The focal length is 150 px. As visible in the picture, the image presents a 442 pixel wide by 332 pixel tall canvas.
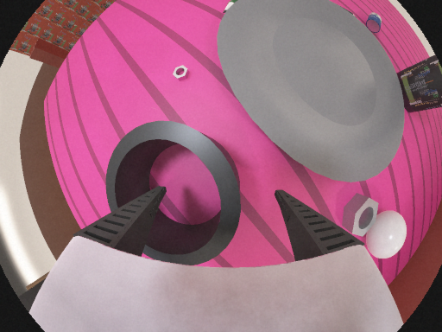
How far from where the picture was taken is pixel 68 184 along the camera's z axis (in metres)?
0.158

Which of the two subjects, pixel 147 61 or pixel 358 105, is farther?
pixel 147 61

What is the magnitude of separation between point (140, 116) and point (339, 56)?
0.730 ft

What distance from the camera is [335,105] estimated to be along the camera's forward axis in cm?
10.4

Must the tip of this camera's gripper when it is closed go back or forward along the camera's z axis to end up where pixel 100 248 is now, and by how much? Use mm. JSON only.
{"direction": "back", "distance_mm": 77}

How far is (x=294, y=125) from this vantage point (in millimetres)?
103

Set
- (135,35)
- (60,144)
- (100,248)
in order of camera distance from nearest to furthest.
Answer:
(100,248), (135,35), (60,144)

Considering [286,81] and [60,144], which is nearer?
[286,81]

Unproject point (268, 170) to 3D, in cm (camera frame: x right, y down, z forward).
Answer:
(4.0, 0.3, 12.1)

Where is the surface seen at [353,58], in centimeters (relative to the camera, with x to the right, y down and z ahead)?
(15.4, -12.5, 9.2)

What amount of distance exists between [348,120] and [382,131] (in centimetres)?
5.4

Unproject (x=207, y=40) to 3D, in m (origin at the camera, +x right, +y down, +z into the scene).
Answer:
(-0.014, -0.127, 0.116)

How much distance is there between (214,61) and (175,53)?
4.5cm

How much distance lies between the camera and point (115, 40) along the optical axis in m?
0.127

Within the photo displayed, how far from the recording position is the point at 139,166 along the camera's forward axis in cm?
11.1

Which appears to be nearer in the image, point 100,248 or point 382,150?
point 100,248

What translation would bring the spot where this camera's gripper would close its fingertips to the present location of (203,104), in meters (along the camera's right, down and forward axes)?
(-0.015, -0.071, 0.021)

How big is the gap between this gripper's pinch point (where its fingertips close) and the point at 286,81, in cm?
10.8

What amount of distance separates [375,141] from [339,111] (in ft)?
0.183

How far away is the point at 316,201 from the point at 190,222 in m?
0.122

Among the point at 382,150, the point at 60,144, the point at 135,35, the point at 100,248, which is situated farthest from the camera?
the point at 60,144

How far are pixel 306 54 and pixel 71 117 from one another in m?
0.325

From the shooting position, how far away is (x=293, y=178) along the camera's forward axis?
11.9cm

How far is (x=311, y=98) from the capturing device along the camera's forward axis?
107mm

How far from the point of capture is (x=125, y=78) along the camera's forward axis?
129 mm

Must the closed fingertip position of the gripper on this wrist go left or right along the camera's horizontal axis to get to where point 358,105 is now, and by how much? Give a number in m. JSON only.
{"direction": "right", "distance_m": 0.142}

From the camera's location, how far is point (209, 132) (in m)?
0.124
